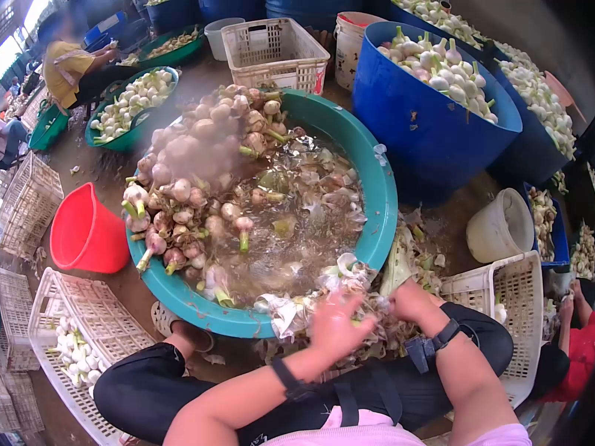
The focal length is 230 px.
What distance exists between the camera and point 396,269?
0.588 m

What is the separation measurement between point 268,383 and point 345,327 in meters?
0.148

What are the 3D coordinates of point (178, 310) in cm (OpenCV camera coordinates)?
(-26.7, 20.1, 44.3)

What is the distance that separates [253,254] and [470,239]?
2.792 feet

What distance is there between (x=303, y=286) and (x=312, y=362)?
276 millimetres

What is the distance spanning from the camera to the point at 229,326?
0.437 metres

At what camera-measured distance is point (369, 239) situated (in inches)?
22.53

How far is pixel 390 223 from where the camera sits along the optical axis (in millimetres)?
543

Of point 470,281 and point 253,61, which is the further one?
point 253,61

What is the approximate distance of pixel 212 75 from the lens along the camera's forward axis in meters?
1.004

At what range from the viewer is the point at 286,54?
104.3 centimetres

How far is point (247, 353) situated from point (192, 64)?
62.96 inches

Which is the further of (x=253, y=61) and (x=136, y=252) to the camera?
(x=253, y=61)

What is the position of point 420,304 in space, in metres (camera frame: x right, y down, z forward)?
(0.235, 0.151, 0.366)

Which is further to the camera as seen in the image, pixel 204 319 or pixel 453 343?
pixel 204 319

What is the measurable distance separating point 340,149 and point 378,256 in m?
0.383

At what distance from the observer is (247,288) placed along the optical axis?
0.550 meters

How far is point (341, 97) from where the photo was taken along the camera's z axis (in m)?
0.986

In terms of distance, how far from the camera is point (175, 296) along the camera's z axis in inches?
17.92

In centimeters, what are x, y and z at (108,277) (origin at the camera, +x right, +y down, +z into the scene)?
(-71.8, 21.3, 63.7)

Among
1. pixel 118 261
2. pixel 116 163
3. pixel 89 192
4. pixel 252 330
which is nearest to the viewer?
pixel 252 330

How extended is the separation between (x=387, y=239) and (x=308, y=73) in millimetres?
658

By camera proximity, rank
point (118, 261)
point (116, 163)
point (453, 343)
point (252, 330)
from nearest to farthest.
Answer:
point (453, 343) → point (252, 330) → point (118, 261) → point (116, 163)
